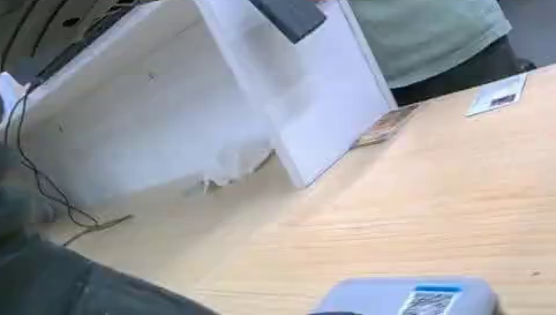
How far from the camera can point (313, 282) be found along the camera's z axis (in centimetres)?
31.8

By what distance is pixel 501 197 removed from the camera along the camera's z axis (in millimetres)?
291

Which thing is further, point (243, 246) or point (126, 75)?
point (126, 75)

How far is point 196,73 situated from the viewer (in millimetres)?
835

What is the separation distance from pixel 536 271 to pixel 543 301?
0.069 ft

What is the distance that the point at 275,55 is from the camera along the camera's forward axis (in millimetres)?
507

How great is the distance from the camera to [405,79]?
2.166 ft

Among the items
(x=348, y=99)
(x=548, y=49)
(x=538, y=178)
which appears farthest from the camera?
(x=548, y=49)

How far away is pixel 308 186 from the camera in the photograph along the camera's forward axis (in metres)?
0.509

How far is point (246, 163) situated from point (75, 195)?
31.36 inches

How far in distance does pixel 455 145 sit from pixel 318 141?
160 mm

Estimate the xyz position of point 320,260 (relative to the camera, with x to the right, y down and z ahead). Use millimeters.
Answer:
(29, 69, 343)

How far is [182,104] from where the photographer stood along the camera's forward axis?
0.902 metres

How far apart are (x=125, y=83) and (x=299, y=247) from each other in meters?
0.704

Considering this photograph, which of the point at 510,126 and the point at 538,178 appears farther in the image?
the point at 510,126

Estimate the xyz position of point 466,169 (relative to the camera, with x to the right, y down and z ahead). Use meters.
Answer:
(0.138, 0.009, 0.353)

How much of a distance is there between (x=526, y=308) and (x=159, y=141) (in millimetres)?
876

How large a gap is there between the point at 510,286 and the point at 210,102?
0.685m

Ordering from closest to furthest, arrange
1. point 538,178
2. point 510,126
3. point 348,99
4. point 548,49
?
point 538,178, point 510,126, point 348,99, point 548,49

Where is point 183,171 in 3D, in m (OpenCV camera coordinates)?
(-0.175, 0.024, 1.007)

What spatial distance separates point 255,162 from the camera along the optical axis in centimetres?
74.2

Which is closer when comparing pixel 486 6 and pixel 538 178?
pixel 538 178

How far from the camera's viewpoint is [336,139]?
54.4 cm
